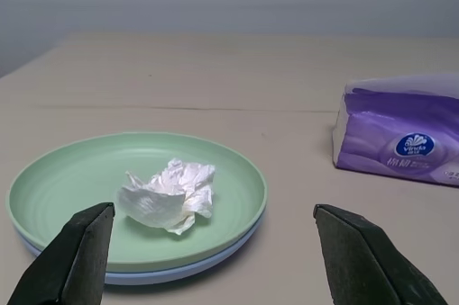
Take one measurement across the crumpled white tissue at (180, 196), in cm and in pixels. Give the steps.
Actual span: about 6.2 cm
Edges: (124, 186), (212, 202)
Apparent span = sqrt((212 - 124)^2 + (202 - 186)^2) = 89 px
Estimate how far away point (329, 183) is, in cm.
32.0
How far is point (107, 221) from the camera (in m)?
0.115
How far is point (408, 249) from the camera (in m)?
0.247
